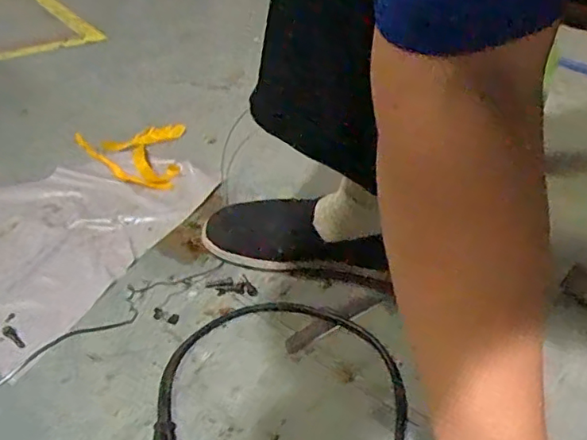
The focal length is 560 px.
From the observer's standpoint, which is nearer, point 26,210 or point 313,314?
point 313,314

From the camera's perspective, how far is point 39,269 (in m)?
0.632

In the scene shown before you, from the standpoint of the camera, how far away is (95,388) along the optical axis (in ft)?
1.657

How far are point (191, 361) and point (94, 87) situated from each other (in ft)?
2.749

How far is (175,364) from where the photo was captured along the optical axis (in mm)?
517

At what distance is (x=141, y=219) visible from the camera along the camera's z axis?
728 mm

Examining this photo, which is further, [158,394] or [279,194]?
[279,194]

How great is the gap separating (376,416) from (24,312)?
14.80 inches

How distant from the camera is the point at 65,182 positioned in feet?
2.613

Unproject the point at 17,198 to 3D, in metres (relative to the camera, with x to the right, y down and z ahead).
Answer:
(-0.368, -0.028, 0.739)

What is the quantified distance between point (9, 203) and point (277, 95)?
17.35 inches

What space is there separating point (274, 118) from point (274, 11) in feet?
0.285

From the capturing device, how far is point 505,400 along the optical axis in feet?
0.989

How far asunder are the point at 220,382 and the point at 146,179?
0.392 meters

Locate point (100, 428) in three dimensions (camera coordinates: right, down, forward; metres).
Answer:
(-0.164, 0.177, 0.468)

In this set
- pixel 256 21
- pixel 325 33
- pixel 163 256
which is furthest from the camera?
pixel 256 21

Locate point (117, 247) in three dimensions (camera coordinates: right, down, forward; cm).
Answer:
(-21.4, 3.3, 67.5)

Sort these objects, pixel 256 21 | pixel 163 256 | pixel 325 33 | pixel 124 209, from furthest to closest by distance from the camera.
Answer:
pixel 256 21
pixel 124 209
pixel 163 256
pixel 325 33

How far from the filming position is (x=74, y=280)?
2.065 ft

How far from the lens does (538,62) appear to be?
0.293 meters

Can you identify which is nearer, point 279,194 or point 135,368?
point 135,368

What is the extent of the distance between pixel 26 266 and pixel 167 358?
228 mm

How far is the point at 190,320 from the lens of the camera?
22.50 inches
